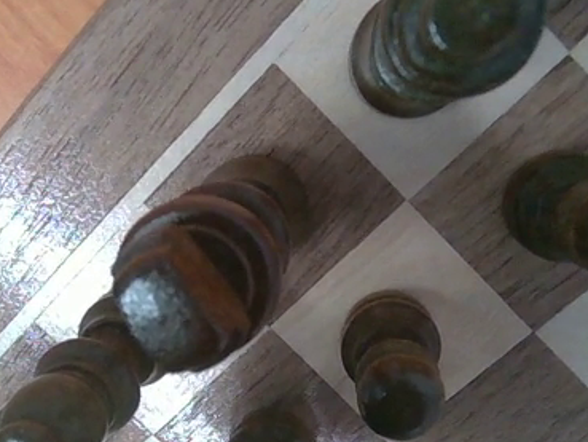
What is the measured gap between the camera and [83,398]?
7.3 cm

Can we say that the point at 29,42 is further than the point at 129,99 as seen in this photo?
Yes

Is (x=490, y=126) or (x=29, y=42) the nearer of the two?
(x=490, y=126)

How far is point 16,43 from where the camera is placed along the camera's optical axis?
0.409 feet

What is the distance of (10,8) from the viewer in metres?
0.12

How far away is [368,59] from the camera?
0.279 ft

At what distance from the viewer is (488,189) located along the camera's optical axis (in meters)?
0.10

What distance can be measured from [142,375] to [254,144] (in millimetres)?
40

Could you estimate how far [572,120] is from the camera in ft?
0.32

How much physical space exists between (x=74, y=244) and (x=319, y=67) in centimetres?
5.0

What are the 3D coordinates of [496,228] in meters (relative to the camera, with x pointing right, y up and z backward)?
(0.031, -0.001, -0.100)

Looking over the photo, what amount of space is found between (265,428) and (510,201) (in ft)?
0.17

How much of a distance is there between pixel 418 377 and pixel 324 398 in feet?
0.10

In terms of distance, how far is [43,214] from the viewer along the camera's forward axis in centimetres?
10.5

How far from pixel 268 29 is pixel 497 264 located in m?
0.05

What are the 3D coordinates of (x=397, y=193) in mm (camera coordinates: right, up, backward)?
(16, 4, -100)

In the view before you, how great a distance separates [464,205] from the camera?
0.327ft

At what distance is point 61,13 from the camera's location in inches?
4.85

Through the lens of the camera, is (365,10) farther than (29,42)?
No

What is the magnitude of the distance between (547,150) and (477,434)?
0.05m

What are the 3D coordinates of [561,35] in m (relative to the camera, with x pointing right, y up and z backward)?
(0.038, 0.026, -0.095)
